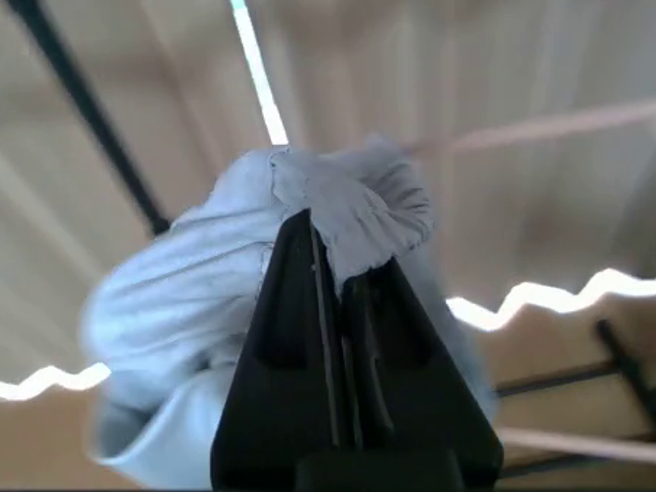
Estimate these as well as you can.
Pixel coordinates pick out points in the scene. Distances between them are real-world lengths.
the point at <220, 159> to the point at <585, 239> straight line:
70.6 cm
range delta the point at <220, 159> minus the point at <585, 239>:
-26.9 cm
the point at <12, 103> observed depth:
53.2 cm
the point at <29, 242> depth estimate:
70.6 cm
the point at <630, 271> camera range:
104.5 cm
